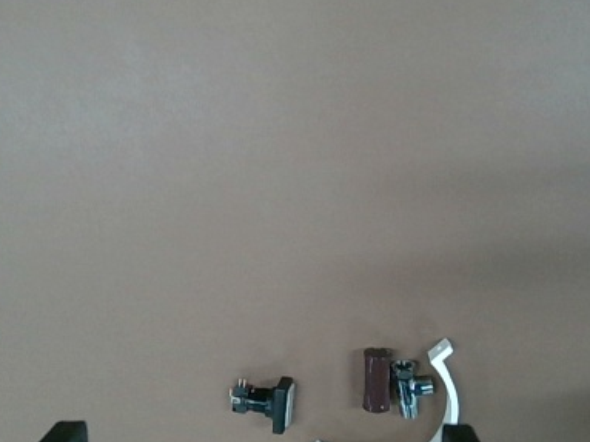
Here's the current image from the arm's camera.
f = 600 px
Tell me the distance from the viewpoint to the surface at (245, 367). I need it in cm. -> about 63.0 cm
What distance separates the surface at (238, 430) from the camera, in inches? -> about 25.2 in
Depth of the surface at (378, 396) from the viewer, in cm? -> about 60.8 cm
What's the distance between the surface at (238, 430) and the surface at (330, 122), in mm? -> about 341 mm
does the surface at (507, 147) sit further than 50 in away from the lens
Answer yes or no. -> no
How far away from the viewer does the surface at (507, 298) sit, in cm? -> about 61.2 cm
